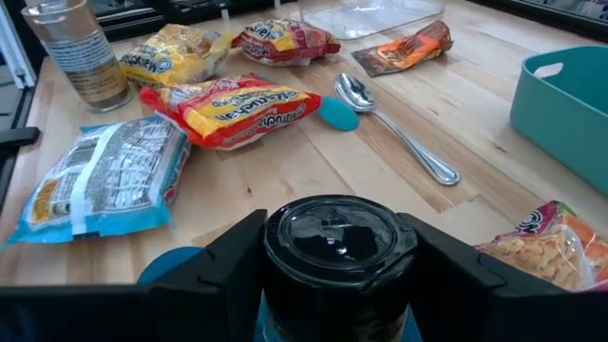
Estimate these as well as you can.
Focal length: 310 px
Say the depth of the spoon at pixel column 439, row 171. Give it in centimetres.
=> 26.8 centimeters
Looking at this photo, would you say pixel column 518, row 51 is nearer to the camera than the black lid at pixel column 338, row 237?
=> no
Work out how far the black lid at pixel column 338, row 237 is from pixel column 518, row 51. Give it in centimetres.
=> 47.8 centimeters
